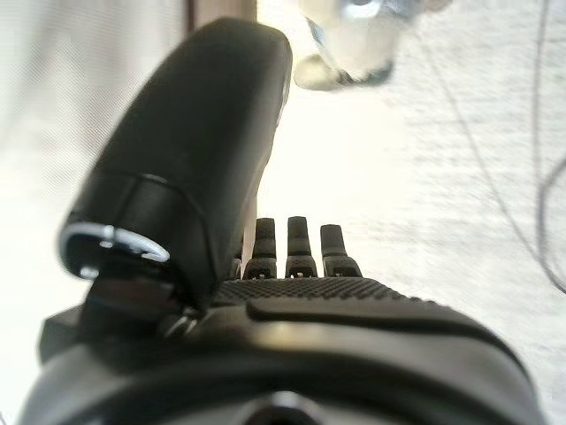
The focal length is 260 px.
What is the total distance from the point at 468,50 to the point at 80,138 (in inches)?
26.16

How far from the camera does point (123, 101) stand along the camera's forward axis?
0.356 metres

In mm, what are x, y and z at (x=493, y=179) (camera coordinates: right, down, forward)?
(477, -65, 547)

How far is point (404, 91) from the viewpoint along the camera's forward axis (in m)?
0.547

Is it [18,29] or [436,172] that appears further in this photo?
[436,172]

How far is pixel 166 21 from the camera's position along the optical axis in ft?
1.164

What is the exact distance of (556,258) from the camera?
1.810ft

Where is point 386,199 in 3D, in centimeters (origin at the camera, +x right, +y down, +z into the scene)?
(29.7, -2.7, 63.3)

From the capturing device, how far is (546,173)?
1.676ft

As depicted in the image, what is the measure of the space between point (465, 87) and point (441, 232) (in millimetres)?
306

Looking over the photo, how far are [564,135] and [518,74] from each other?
0.143m

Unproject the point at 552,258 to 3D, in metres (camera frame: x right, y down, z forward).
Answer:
(0.615, 0.101, 0.555)

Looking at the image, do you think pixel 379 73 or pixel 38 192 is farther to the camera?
pixel 379 73

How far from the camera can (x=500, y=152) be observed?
528mm

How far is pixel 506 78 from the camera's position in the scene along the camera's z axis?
48.7 cm

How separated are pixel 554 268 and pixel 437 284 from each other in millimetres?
224

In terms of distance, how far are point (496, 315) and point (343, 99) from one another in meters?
0.630

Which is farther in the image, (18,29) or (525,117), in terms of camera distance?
(525,117)

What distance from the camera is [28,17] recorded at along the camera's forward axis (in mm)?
290

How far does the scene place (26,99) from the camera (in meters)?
0.318

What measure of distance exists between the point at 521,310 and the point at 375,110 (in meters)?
0.576
